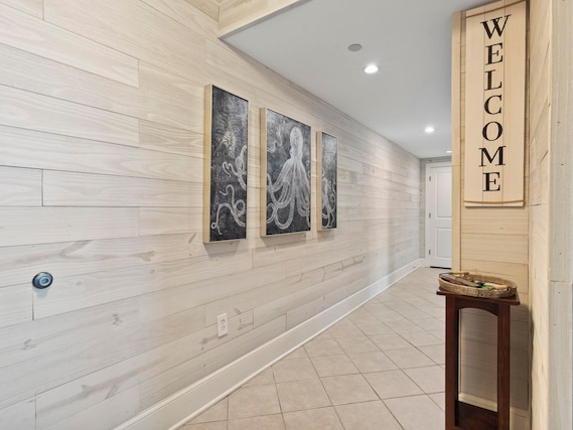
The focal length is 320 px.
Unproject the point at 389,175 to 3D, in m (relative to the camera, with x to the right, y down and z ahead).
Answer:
(1.54, -0.59, 4.72)

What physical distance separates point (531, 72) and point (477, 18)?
1.39 feet

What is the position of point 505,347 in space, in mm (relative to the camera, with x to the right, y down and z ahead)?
(929, 564, 1323)

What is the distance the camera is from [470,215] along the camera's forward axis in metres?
1.59

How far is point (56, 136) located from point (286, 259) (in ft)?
5.58

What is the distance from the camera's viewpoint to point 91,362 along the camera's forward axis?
138cm

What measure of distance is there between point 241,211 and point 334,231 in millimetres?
1429

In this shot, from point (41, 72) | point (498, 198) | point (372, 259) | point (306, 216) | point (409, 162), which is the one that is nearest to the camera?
point (41, 72)

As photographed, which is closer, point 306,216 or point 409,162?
point 306,216

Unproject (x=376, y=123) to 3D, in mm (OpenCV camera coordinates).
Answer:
(1092, -1112, 3831)

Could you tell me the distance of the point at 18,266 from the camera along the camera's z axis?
46.7 inches

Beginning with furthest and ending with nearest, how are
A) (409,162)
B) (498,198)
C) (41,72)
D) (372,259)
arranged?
(409,162)
(372,259)
(498,198)
(41,72)

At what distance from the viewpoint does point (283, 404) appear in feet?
6.24

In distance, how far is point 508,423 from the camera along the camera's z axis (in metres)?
1.33

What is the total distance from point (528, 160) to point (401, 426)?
1.49 metres

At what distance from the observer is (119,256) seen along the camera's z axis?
1.47 metres

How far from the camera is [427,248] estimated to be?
641cm

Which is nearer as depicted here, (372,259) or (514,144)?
(514,144)

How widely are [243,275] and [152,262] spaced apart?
67 centimetres

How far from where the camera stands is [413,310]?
3612 mm

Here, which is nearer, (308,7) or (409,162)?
(308,7)

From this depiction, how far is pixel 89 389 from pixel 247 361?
0.99 meters

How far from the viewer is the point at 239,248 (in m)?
2.11
